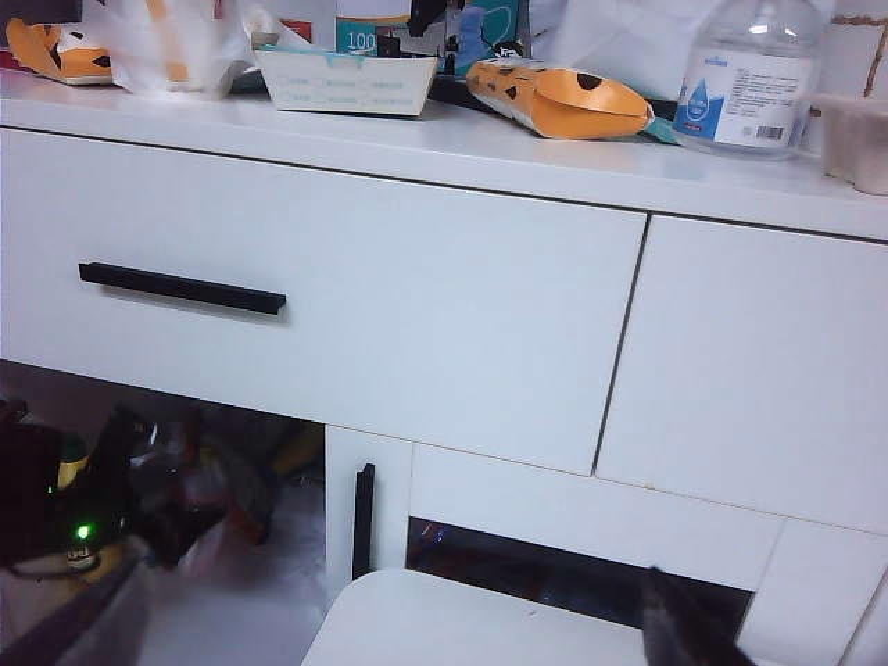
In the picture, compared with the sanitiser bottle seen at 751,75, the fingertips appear lower.
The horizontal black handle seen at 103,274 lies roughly 42.5 centimeters from the fingertips.
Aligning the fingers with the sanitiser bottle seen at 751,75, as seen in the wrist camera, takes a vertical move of 1.0 centimeters up.
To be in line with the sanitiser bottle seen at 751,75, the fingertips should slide 19.0 centimeters to the right.
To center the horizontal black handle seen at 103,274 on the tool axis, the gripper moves 24.1 centimeters to the left and 11.5 centimeters down.
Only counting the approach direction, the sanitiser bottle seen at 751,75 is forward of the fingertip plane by 36.7 centimeters.
